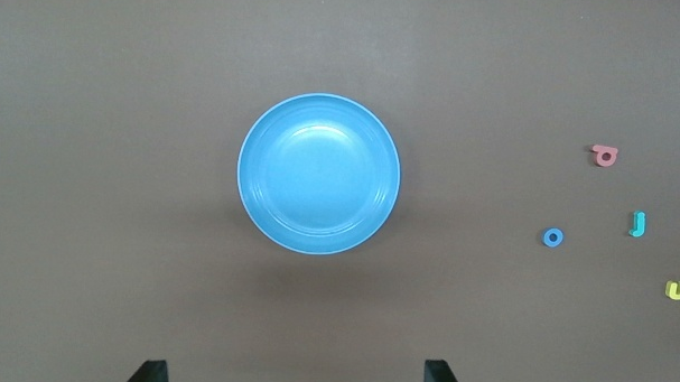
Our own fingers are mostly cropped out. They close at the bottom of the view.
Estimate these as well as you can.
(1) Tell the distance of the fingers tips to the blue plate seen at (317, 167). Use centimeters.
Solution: 39.3 centimeters
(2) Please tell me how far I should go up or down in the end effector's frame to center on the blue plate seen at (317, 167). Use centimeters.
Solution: up by 7.6 centimeters
